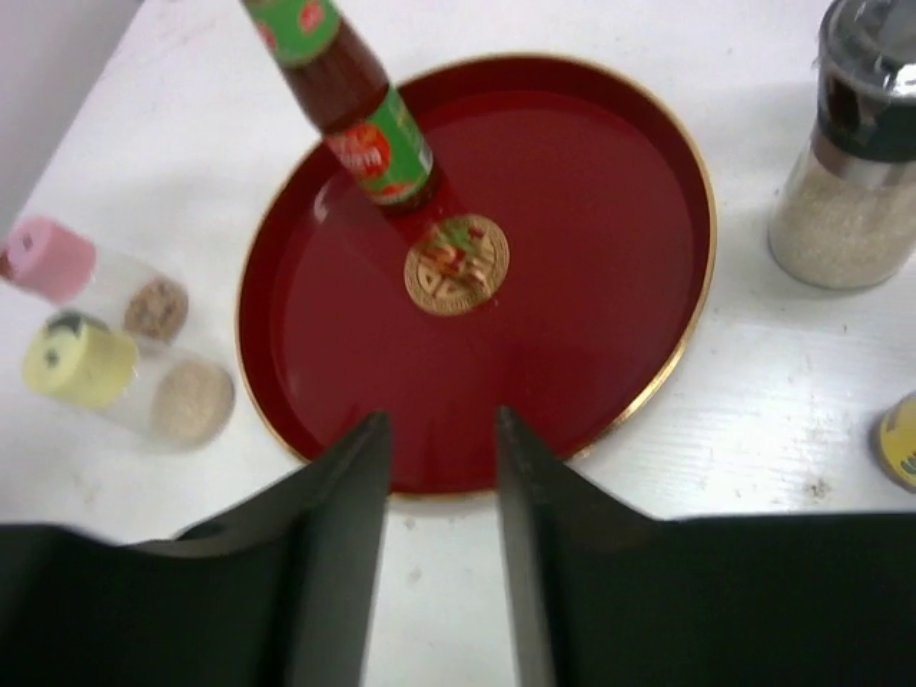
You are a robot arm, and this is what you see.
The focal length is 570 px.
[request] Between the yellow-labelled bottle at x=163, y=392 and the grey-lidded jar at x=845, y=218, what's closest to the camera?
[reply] the grey-lidded jar
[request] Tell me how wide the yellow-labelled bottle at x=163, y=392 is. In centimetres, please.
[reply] 5.1 cm
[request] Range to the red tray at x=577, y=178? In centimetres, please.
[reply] 35.0 cm
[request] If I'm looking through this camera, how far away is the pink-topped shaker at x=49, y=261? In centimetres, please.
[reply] 34.5 cm
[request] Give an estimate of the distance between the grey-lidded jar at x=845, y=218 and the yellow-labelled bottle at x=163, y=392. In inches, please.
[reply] 14.3 in
